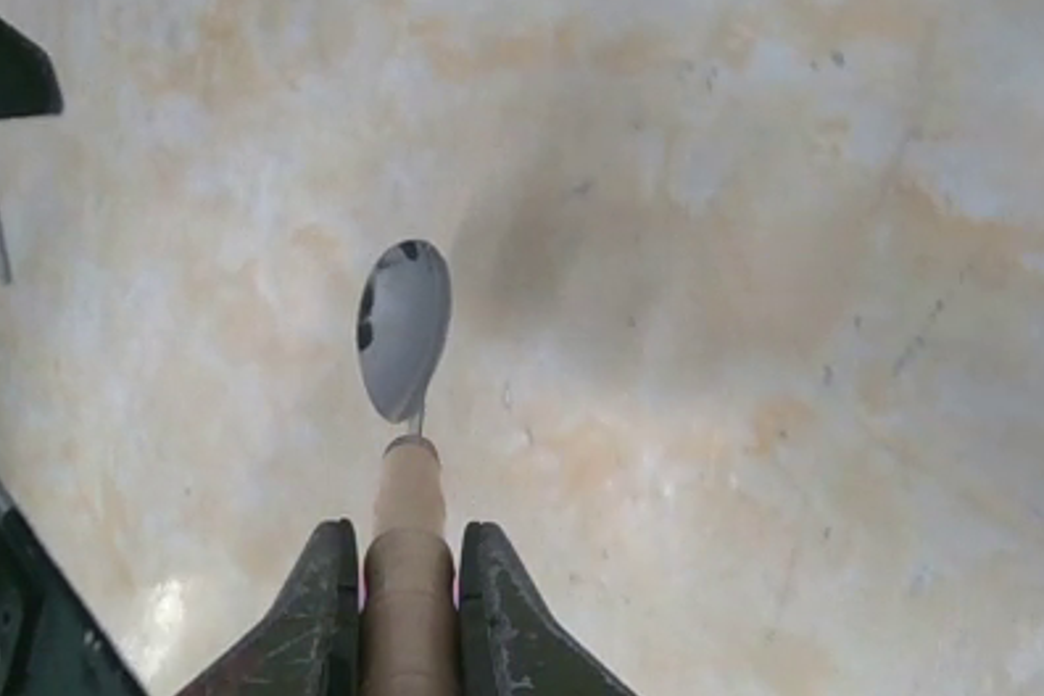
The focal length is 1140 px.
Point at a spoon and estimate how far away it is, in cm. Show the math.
Location: (404, 328)
Edges: (390, 423), (413, 240)
Apparent size = √((413 − 390)² + (423 − 240)²) = 184 px
Real size ≈ 3.8 cm
Depth = focal length × real size / apparent size = 1140 × 3.8 / 184 = 23.5 cm
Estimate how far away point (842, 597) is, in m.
0.22
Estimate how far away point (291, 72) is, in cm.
33.8
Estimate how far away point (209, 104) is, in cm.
36.8
